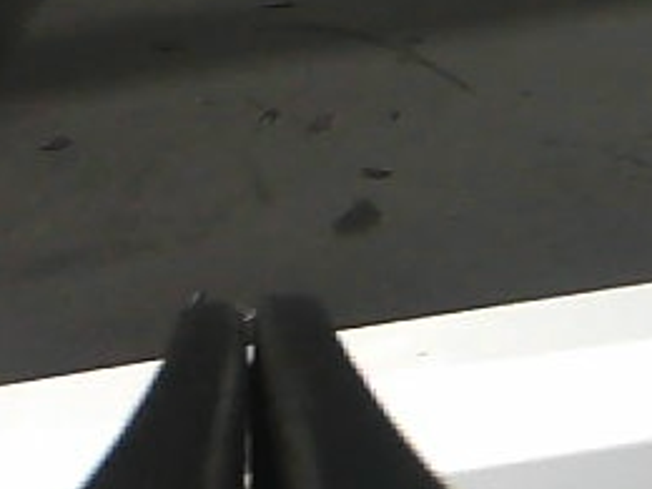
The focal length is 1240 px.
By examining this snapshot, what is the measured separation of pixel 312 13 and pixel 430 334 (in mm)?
344

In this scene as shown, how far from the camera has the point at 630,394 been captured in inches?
14.35

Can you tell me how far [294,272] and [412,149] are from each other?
4.00 inches

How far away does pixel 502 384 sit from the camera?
36.8cm

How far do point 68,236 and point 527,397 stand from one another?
21.4 cm

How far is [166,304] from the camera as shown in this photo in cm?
45.0

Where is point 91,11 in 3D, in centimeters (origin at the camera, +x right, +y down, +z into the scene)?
(-14.4, -14.1, 73.4)

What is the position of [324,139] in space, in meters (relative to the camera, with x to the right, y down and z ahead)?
(-0.001, -0.047, 0.551)

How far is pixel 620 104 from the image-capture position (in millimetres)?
551

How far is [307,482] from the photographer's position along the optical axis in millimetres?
86

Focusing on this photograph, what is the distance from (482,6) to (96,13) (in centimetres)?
23.3

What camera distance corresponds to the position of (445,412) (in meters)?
0.36

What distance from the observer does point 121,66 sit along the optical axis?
651 millimetres

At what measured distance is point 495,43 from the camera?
625mm

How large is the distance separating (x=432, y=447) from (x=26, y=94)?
35.6 cm

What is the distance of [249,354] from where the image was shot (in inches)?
4.10

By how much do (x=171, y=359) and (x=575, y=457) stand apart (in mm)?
268

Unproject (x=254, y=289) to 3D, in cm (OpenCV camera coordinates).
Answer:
(-2.6, 1.7, 45.3)
